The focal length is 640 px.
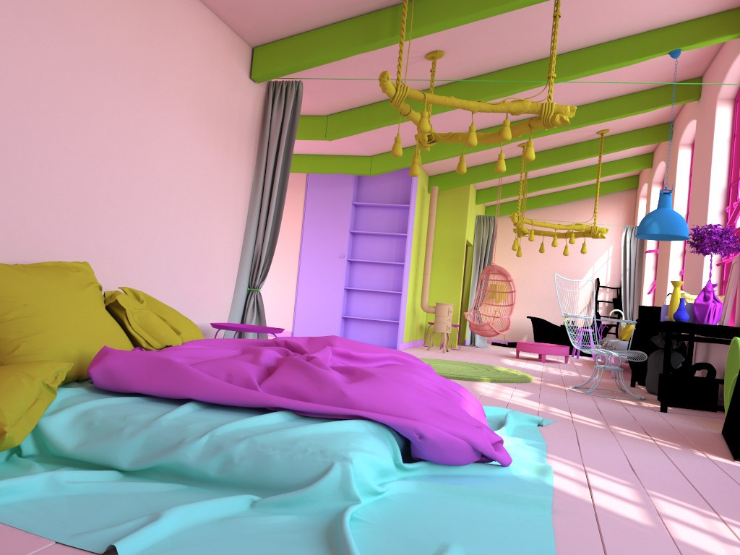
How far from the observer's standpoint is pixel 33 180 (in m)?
3.52

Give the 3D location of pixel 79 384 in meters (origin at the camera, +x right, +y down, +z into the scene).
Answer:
(-1.37, 0.47, 3.02)

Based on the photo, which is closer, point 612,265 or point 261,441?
point 261,441

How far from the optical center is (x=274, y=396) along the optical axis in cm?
268

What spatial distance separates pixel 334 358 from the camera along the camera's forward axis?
3.39 metres

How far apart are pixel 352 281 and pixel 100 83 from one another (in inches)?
277

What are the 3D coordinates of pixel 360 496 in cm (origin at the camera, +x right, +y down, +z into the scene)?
(-4, 77, 234)

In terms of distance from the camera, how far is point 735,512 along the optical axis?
2713 mm

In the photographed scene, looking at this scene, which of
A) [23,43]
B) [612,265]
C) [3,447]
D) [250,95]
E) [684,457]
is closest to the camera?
[3,447]

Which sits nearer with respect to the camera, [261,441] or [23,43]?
[261,441]

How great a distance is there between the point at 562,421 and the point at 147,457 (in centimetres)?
321

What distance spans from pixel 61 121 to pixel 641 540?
141 inches

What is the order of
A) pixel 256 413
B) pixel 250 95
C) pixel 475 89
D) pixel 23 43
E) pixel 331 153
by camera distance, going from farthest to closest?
pixel 331 153 → pixel 475 89 → pixel 250 95 → pixel 23 43 → pixel 256 413

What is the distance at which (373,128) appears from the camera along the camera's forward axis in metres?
7.66

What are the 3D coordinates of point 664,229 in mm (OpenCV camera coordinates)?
(2995, -564, 6518)

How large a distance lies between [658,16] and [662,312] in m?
3.05

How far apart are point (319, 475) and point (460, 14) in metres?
4.32

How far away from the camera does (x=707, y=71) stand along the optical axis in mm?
8259

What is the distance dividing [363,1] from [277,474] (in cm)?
431

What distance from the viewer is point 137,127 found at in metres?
4.34

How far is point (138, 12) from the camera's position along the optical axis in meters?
4.25

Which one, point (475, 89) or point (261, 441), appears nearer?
point (261, 441)

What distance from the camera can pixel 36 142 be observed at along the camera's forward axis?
3519mm
